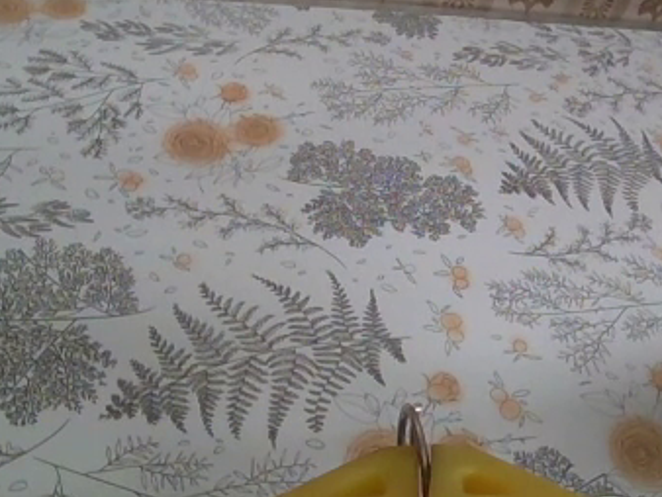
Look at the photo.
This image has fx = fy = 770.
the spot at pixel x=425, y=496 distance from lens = 7.8 cm
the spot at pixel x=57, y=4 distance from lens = 56.1 cm
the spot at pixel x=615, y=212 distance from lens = 52.4 cm
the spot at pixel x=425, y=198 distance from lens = 50.2 cm
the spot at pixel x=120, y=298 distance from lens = 42.1 cm
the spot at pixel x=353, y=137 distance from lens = 52.7 cm
